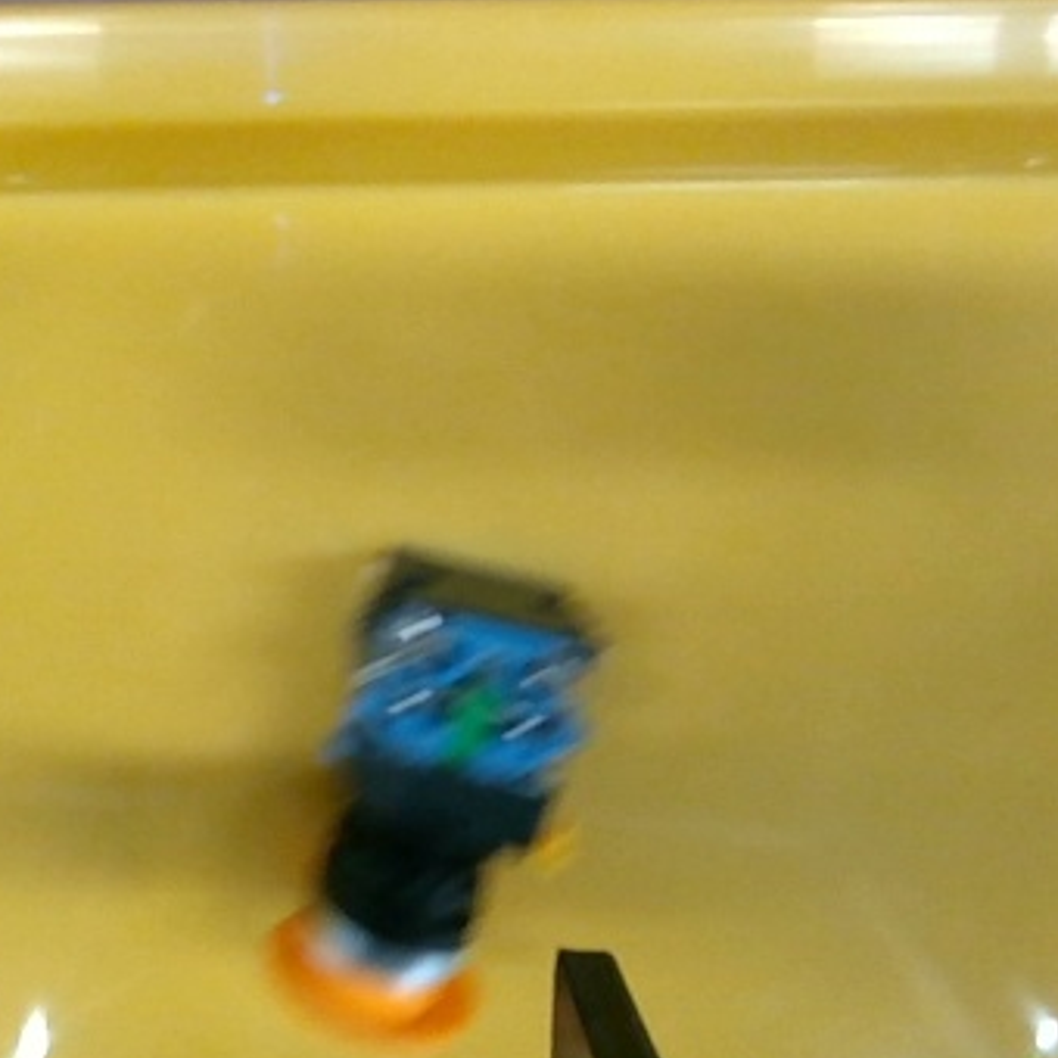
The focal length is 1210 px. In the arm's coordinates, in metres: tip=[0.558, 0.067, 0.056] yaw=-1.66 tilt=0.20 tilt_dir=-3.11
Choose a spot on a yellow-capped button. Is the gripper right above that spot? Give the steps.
Yellow-capped button: at (452, 791)
Where the gripper would land: (288, 787)
Offset right in the image ~ 0.026 m
Offset up in the image ~ 0.014 m
Image right, in the arm's axes = (cos(yaw), sin(yaw)) = (cos(-1.66), sin(-1.66)) = (-0.089, -0.996)
Image up, in the arm's axes = (-sin(yaw), cos(yaw)) = (0.996, -0.089)
Move = offset right * image right + offset up * image up = 0.026 * (-0.089, -0.996) + 0.014 * (0.996, -0.089) = (0.012, -0.027) m
Target = tip + move = (0.558, 0.067) + (0.012, -0.027) = (0.570, 0.040) m
Length of the move = sqrt(0.012**2 + (-0.027)**2) = 0.030 m
Lined up (within 0.02 m)? 0.030 >= 0.02, so no
